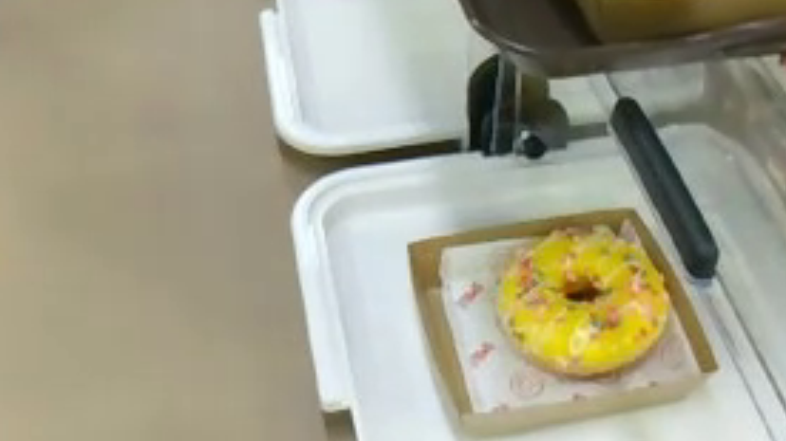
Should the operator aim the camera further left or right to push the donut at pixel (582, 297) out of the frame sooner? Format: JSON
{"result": "left"}

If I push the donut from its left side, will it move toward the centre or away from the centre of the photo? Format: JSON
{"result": "away from the centre"}

